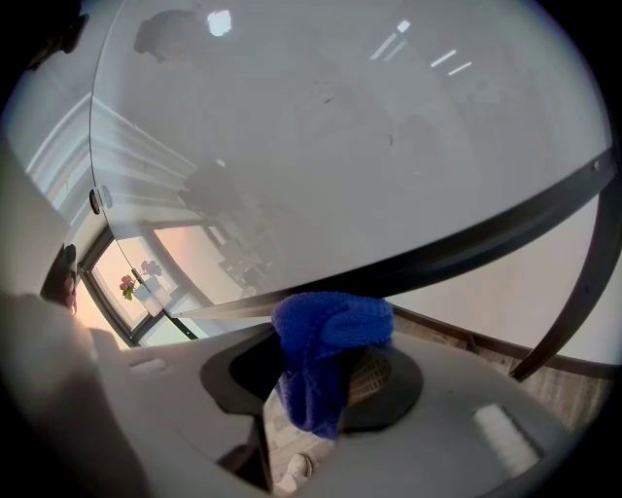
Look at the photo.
Operator: Which sits closer to the camera, the point at <425, 325> or the point at <326, 340>, in this frame?
A. the point at <326, 340> B. the point at <425, 325>
Robot: A. the point at <326, 340>
Operator: Can you tell how far the point at <281, 339> is from the camera?
A. 121 mm B. 81 mm
Robot: B. 81 mm
Operator: Does the point at <294, 363> or the point at <413, 328> sit farther from the camera?
A. the point at <294, 363> B. the point at <413, 328>
Robot: B. the point at <413, 328>
Operator: What's the z-distance of the point at <376, 340> from the camera?
A. 70 mm B. 132 mm
Robot: A. 70 mm
Operator: How far off is the point at <366, 328> from whoever took this picture?
A. 48 mm B. 73 mm
Robot: B. 73 mm
Operator: Can you estimate how far the point at <366, 328> is from the point at <413, 328>?
A. 467 mm B. 954 mm C. 228 mm D. 112 mm
Robot: B. 954 mm
